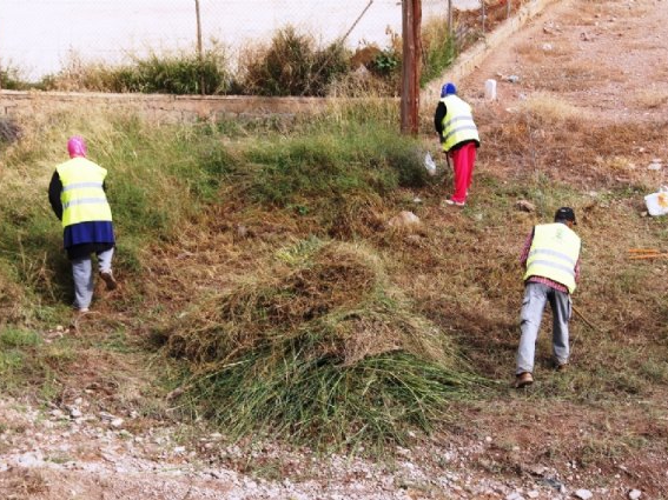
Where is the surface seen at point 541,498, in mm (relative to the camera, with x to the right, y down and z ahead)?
(1249, 1497, 5946)

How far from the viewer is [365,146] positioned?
1086 cm

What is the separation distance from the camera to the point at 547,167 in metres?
11.3

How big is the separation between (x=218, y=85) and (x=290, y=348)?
6872 mm

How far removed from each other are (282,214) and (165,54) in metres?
4.45

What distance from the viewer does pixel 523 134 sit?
11.9 m

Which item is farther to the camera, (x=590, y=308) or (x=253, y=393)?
(x=590, y=308)

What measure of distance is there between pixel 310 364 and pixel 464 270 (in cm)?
266

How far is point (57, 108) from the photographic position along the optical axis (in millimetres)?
12019

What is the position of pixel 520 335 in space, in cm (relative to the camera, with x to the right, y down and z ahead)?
(150, 69, 795)

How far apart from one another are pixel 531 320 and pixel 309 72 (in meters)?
6.77

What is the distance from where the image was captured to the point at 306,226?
9.97 metres

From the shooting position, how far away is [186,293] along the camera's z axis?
8.74 meters

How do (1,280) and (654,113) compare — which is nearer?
(1,280)

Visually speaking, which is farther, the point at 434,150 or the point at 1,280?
the point at 434,150

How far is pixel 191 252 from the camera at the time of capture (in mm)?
9487

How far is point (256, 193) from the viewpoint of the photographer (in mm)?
10402

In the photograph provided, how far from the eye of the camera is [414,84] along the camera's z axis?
37.1ft

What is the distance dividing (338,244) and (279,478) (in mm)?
2335

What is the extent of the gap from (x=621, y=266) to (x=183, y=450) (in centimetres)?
471

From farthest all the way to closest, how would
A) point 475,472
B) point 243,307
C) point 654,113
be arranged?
point 654,113 → point 243,307 → point 475,472

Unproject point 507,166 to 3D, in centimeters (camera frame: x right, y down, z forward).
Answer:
(198, -96, 1128)

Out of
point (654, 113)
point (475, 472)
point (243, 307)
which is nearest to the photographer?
point (475, 472)
